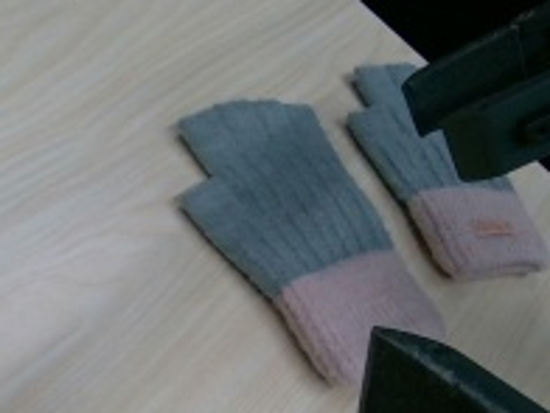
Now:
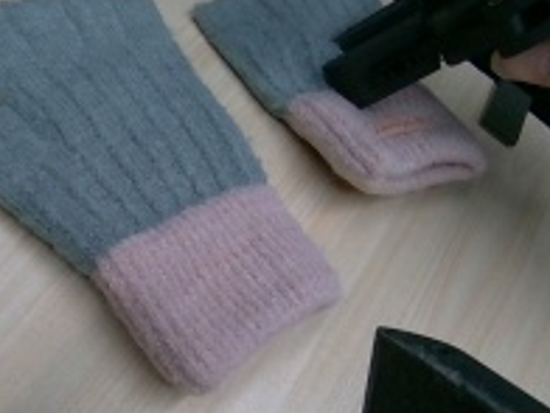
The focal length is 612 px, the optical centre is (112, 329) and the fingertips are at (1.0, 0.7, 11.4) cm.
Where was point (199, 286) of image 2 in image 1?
[348, 314]
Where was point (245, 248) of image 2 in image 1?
[380, 292]
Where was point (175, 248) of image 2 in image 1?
[333, 286]
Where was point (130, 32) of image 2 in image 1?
[298, 132]
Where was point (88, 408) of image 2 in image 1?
[266, 388]
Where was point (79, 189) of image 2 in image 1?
[269, 239]
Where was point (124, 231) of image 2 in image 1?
[299, 271]
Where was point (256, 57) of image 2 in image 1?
[391, 157]
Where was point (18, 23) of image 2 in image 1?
[225, 121]
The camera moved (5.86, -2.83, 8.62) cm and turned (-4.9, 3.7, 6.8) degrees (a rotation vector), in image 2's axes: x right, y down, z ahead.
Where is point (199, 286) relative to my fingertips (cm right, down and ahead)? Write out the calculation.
Match in image 1: (348, 314)
Lens distortion: small
Without the rotation = (348, 314) rotated by (4.9, -3.7, -6.8) degrees = (299, 237)
Parallax in x = 299 - 199 = 100 px
Pixels from centre = 299 - 112 = 187 px
Depth = (focal length * move right - pixels from centre * move ahead) / parallax = (612 * 5.86 - 187 * 8.62) / 100 = (3586.32 - 1611.94) / 100 = 1974.38 / 100 = 19.7 cm
Right of the camera = (x - centre x) * depth / focal length = (199 - 112) * 19.7 / 612 = 2.8 cm
Down from the camera = (y - centre y) * depth / focal length = (286 - 329) * 19.7 / 612 = -1.4 cm
From the fingertips = (right, down, depth) - fingertips = (2.8, -1.4, 19.7) - (1.0, 0.7, 11.4) = (1.8, -2.1, 8.3) cm
If I closed now, would that point be between the fingertips? no
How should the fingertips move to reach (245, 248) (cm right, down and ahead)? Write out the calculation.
Match in image 1: (380, 292)
Lens distortion: small
Without the rotation = (380, 292) rotated by (4.9, -3.7, -6.8) degrees = (328, 212)
Parallax in x = 328 - 245 = 83 px
Pixels from centre = 328 - 112 = 216 px
Depth = (focal length * move right - pixels from centre * move ahead) / parallax = (612 * 5.86 - 216 * 8.62) / 83 = (3586.32 - 1861.92) / 83 = 1724.4 / 83 = 20.8 cm
Right of the camera = (x - centre x) * depth / focal length = (245 - 112) * 20.8 / 612 = 4.5 cm
Down from the camera = (y - centre y) * depth / focal length = (248 - 329) * 20.8 / 612 = -2.8 cm
From the fingertips = (right, down, depth) - fingertips = (4.5, -2.8, 20.8) - (1.0, 0.7, 11.4) = (3.5, -3.5, 9.4) cm
If I closed now, would that point be between the fingertips? no
